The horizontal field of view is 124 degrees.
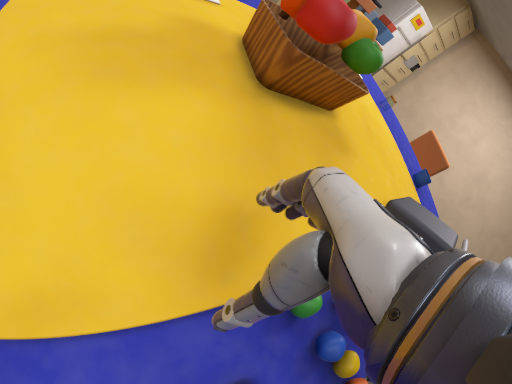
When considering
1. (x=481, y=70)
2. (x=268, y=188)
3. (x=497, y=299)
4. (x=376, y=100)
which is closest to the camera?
(x=497, y=299)

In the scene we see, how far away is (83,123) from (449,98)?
5431mm

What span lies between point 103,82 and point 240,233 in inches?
13.80

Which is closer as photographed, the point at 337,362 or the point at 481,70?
the point at 337,362

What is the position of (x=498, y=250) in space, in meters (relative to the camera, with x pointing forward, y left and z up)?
(2.650, -4.513, -1.089)

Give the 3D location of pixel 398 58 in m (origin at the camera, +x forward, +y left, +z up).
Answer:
(3.369, -2.654, 2.486)

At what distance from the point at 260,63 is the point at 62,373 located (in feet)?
2.32

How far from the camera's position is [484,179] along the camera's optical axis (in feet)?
9.65

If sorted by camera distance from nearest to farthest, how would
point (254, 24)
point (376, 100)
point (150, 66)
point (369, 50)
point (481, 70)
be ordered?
point (150, 66), point (369, 50), point (254, 24), point (376, 100), point (481, 70)

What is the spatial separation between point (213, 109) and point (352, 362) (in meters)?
0.56

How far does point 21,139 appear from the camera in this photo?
0.686ft

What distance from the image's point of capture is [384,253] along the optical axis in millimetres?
69

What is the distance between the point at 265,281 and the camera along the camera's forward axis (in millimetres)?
111

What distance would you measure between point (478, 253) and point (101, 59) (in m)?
5.45

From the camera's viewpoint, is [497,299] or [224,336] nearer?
[497,299]

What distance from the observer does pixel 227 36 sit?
58.9cm

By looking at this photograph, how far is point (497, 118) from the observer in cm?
259.0

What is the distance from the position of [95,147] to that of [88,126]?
0.130 feet

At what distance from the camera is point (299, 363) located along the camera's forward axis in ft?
1.10

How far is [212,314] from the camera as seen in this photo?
0.30m

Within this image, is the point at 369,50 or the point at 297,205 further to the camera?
the point at 369,50

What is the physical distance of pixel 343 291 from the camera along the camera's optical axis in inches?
2.91

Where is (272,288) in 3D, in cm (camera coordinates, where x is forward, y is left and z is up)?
(10.6, -0.8, -4.6)
